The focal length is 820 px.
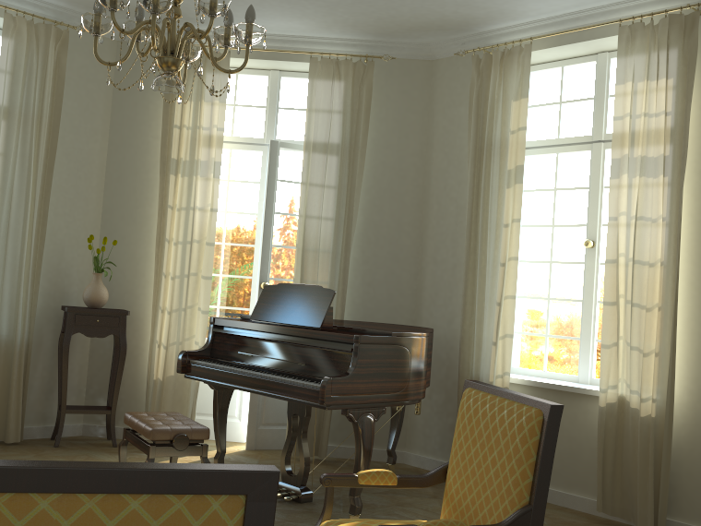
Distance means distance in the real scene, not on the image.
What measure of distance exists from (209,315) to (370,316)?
4.85 ft

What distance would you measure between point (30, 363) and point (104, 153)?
191 cm

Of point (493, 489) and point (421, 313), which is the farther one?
point (421, 313)

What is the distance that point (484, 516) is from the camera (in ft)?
9.29

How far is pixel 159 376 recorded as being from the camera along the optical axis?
6845mm

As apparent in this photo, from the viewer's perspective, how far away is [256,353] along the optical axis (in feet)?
18.0

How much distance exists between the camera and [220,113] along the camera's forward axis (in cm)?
696

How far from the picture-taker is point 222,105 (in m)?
6.96

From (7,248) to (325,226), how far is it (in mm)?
2574

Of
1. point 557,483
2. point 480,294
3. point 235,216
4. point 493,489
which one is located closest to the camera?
point 493,489

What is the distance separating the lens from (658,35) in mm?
5578

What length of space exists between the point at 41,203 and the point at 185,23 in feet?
12.9

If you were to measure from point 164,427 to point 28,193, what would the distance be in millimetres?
2786

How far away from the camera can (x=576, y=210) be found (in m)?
6.46

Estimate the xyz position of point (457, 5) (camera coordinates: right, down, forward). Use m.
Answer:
(0.79, -1.92, 6.11)

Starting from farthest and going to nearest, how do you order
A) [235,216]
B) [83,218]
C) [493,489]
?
[235,216]
[83,218]
[493,489]

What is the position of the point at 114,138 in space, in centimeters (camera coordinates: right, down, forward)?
(-208, -110, 712)

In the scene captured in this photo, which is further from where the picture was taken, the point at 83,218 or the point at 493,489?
the point at 83,218

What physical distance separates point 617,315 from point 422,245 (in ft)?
6.29

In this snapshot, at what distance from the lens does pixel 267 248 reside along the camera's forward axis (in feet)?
23.3

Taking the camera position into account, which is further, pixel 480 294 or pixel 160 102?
pixel 160 102

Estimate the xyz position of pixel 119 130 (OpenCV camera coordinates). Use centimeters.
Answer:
(-204, -117, 712)

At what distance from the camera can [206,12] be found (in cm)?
302
